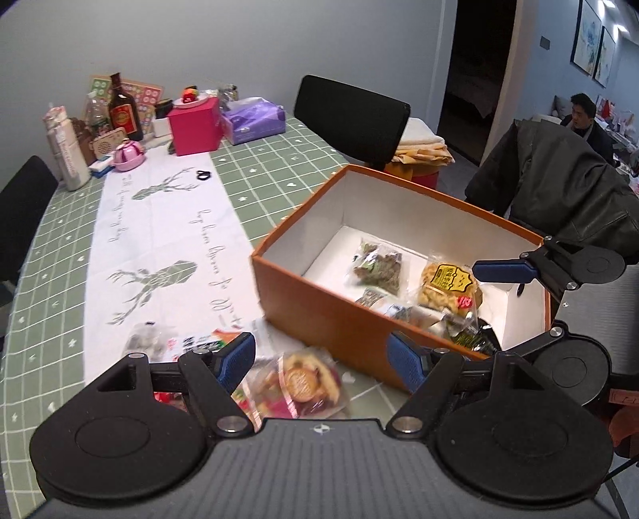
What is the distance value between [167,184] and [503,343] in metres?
0.666

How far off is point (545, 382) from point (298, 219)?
0.935 feet

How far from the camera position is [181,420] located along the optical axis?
0.186 ft

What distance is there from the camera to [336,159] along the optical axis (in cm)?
61.7

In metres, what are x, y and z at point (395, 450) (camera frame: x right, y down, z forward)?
(0.015, 0.037, 0.052)

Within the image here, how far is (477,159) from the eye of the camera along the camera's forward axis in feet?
6.928

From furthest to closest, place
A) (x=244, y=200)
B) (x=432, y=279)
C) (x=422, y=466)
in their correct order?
(x=244, y=200), (x=432, y=279), (x=422, y=466)

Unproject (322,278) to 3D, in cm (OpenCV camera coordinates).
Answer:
(0.1, 1.3, 39.3)

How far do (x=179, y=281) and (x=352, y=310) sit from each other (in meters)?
0.269

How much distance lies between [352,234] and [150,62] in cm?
82.4

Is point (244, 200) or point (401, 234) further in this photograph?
point (244, 200)

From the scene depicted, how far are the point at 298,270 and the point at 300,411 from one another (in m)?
0.191

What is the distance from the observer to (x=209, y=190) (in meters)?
0.536

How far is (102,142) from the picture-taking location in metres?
0.656

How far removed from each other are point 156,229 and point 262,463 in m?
0.504

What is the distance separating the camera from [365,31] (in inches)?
33.26

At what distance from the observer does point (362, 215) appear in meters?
0.434

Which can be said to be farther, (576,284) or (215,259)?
(215,259)

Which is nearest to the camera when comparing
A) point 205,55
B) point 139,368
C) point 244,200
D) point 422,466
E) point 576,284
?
point 422,466

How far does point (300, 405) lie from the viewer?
0.746 ft

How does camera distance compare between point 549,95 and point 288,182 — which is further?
point 549,95

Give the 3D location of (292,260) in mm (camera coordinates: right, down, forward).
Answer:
(-34, -8, 349)

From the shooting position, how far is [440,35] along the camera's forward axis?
93.8 cm
